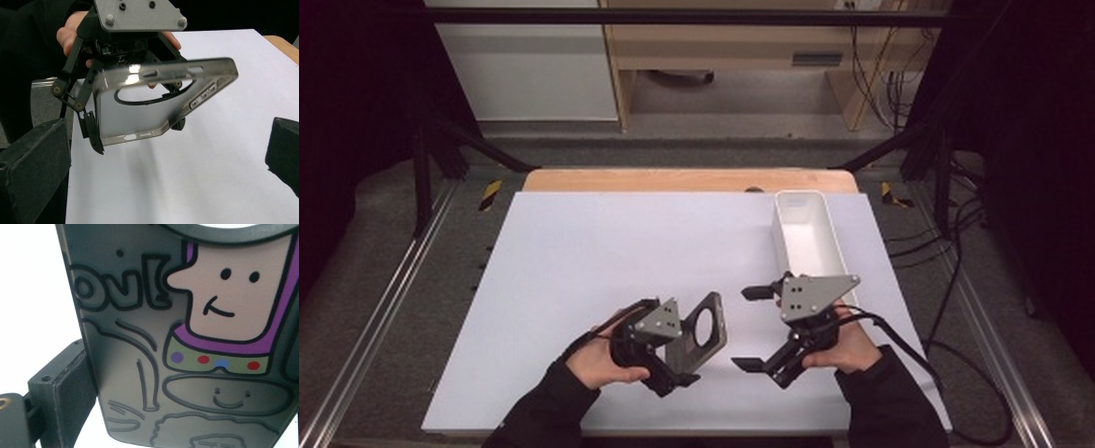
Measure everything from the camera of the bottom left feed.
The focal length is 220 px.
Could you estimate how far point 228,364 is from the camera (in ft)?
0.205

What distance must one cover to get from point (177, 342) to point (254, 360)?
0.022 meters

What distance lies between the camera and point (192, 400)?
0.076m

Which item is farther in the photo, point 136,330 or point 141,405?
point 141,405

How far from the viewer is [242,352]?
0.059m

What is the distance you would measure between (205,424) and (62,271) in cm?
20.2

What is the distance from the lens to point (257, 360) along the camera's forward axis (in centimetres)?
6.0

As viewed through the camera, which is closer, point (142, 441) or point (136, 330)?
point (136, 330)

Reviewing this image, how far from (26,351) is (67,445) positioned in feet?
0.457

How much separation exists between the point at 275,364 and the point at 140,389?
0.044 m

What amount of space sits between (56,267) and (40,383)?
0.190m

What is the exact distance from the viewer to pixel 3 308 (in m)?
0.207

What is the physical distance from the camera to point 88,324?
6.4 cm

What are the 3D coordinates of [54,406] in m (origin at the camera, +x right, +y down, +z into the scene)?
(-0.028, 0.020, 0.067)

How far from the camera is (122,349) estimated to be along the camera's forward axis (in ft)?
0.219

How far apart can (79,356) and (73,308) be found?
0.138 meters

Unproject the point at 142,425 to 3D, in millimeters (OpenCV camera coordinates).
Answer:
(-3, 36, 90)

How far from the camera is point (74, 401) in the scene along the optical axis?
74 mm

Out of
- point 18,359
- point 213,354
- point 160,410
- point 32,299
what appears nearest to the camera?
point 213,354

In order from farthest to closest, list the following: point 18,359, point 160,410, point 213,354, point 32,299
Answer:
point 32,299 → point 18,359 → point 160,410 → point 213,354

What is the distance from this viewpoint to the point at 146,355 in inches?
2.62

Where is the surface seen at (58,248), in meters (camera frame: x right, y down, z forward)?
(-0.095, -0.092, 0.236)

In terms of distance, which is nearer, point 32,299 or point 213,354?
point 213,354
